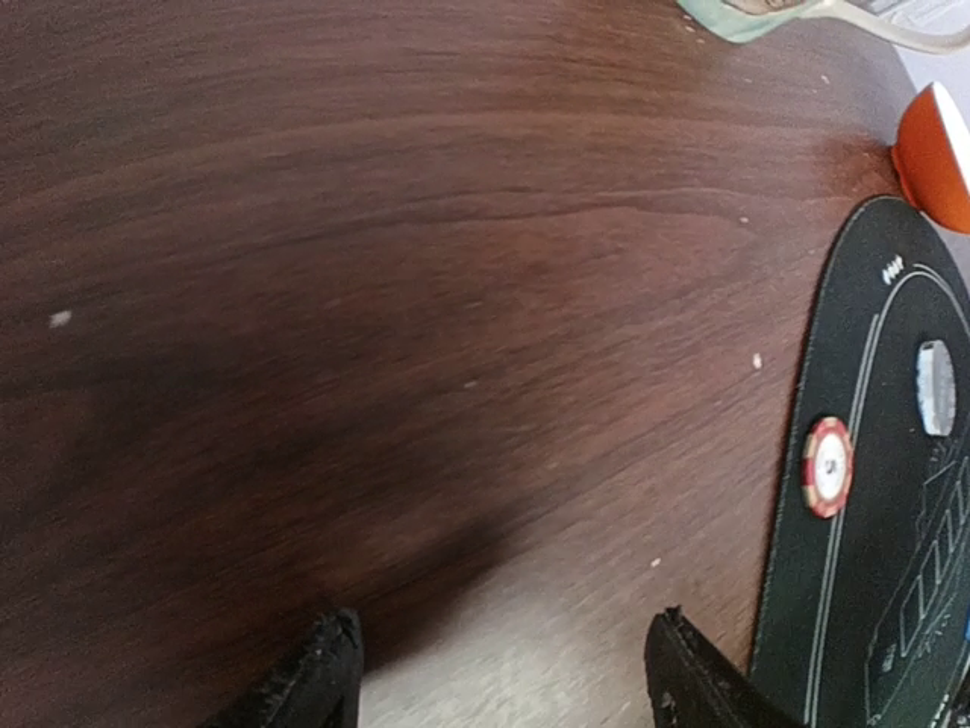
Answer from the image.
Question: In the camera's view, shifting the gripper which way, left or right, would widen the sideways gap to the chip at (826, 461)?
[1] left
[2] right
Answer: [1]

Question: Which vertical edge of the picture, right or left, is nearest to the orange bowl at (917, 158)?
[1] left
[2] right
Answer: [2]

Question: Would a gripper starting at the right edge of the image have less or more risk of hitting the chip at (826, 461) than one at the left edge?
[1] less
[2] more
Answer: [2]

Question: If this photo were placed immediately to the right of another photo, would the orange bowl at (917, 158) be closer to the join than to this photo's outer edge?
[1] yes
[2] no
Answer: [2]

